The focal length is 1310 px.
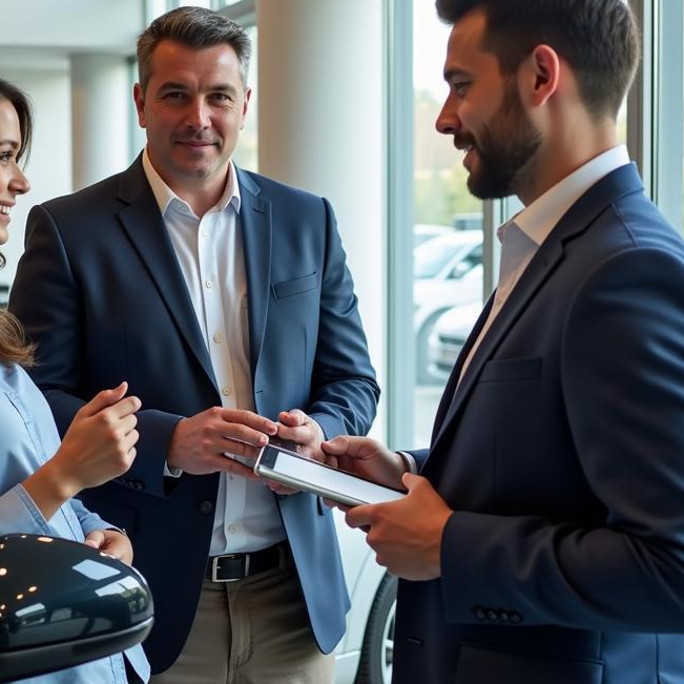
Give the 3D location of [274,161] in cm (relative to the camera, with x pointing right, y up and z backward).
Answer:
(-31, 84, -612)

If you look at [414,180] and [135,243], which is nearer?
[135,243]

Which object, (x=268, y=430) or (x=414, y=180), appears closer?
(x=268, y=430)

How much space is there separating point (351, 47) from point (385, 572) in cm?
325

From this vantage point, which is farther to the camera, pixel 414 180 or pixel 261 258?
pixel 414 180

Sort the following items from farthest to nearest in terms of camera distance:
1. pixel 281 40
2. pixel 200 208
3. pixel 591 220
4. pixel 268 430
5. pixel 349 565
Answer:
pixel 281 40
pixel 349 565
pixel 200 208
pixel 268 430
pixel 591 220

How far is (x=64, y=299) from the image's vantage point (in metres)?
2.22

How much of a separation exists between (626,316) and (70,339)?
1.19 m

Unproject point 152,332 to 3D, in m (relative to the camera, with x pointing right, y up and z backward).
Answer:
(-0.32, 0.02, -2.21)

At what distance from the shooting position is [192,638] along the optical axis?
2.19 m

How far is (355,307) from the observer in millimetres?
2491

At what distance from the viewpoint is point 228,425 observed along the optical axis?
1968mm

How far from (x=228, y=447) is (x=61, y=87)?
13458 millimetres

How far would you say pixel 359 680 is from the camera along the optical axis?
3577 mm

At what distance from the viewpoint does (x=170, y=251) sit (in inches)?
88.8

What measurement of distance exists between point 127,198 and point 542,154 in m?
1.02

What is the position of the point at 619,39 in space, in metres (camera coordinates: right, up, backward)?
(0.31, 0.34, -1.48)

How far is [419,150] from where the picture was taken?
6315mm

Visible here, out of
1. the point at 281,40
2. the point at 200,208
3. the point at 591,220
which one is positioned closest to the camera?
the point at 591,220

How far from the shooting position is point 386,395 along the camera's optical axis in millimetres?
6489

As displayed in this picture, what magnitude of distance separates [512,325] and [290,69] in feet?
15.7

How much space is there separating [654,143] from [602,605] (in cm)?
318

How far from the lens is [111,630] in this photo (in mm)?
1211
